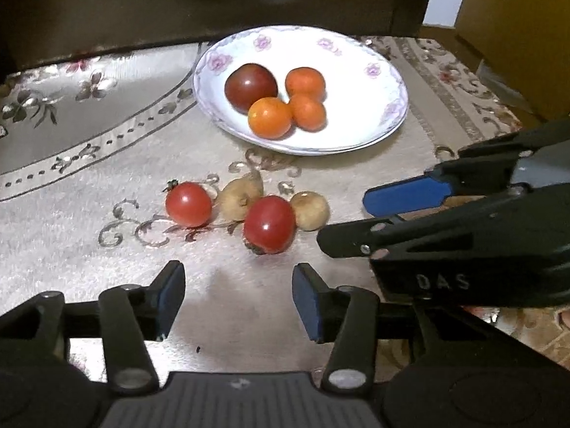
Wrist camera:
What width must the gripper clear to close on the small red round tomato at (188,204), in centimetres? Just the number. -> 2.8
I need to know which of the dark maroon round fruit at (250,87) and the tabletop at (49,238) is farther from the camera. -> dark maroon round fruit
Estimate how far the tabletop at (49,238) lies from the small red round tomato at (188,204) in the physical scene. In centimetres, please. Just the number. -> 10.3
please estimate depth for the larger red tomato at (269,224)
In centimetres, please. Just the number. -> 21.1
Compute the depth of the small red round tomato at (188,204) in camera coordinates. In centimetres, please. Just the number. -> 22.5
